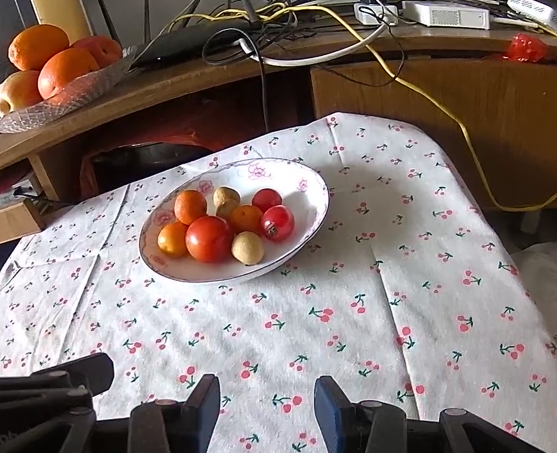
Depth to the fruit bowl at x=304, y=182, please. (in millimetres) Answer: 388
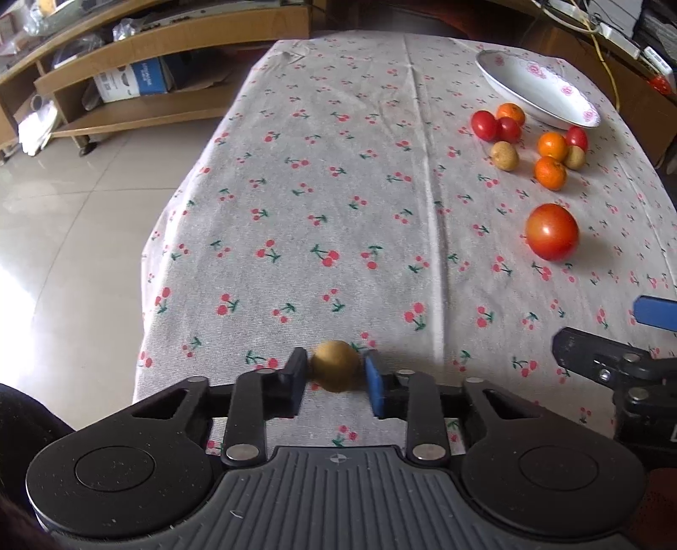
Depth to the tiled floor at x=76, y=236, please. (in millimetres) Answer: 527
